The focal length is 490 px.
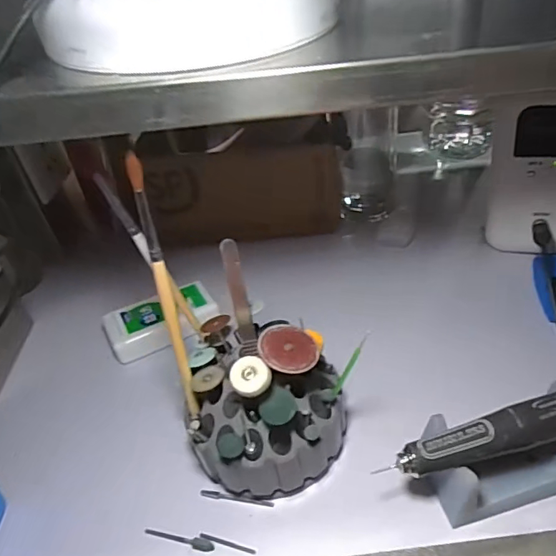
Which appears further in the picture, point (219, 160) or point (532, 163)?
point (219, 160)

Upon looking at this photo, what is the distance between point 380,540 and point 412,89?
0.250m

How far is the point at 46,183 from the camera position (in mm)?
529

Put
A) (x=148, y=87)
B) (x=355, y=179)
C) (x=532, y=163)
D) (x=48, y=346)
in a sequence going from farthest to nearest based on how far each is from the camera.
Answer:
1. (x=355, y=179)
2. (x=48, y=346)
3. (x=532, y=163)
4. (x=148, y=87)

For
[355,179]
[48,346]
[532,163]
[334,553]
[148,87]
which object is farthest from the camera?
[355,179]

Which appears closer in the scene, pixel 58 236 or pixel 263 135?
pixel 263 135

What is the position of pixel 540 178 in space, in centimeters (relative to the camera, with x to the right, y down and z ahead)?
(23.7, -8.9, 43.0)

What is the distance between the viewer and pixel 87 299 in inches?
21.53

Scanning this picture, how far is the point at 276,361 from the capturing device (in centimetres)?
27.0

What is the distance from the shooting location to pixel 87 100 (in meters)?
0.216

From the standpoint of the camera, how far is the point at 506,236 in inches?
18.18

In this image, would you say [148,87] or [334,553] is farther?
[334,553]

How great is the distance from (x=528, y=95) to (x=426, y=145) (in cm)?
28.7

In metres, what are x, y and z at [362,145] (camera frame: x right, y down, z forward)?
(0.090, -0.136, 0.520)

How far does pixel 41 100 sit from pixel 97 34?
35 mm

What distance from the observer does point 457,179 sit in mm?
628

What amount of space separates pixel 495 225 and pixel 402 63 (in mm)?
305

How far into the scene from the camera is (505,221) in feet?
1.500

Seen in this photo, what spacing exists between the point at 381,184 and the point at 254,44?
0.352 meters

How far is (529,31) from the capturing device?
0.709 feet

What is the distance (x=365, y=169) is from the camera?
54.3 centimetres

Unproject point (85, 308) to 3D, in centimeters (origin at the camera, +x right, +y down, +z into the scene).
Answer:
(-19.7, 3.4, 53.6)

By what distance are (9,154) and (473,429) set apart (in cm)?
46.5
